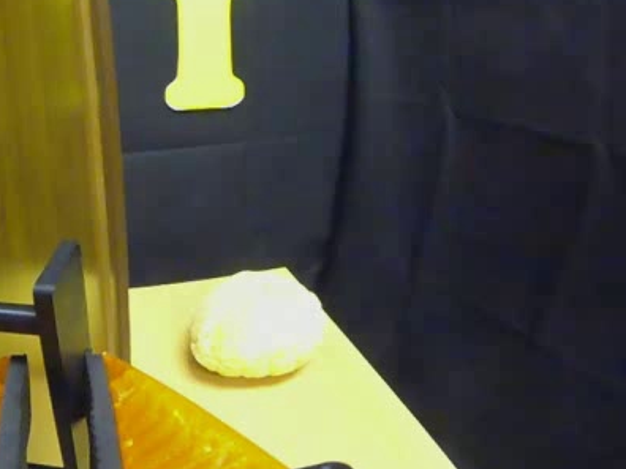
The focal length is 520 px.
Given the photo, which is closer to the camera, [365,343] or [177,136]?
[177,136]

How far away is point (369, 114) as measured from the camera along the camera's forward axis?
3.336 feet

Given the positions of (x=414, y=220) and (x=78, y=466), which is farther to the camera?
(x=414, y=220)

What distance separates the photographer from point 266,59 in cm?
89.2

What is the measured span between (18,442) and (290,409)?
431 millimetres

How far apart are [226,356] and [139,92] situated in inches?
21.37

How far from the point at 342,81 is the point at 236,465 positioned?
0.996 meters

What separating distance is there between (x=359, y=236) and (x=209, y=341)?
0.674m

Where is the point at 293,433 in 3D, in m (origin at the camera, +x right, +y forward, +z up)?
(0.004, 0.457, -0.210)

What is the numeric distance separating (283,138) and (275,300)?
547 millimetres

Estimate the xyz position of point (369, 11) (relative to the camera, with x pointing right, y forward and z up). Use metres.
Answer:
(0.151, 0.950, 0.479)

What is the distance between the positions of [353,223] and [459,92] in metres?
0.389

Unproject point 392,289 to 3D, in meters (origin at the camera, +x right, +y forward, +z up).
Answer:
(0.177, 1.076, -0.133)

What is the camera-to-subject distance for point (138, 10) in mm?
723

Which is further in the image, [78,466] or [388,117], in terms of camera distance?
[388,117]

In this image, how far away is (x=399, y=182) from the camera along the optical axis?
102.3cm

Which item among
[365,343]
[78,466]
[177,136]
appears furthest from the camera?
[365,343]

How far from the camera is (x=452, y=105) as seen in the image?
901 millimetres

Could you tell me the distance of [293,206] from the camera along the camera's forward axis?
1055 mm

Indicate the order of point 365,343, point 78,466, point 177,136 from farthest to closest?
point 365,343 → point 177,136 → point 78,466

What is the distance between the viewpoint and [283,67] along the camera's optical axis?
918 mm

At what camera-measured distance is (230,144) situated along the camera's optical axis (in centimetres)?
91.3

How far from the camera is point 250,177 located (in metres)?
0.968
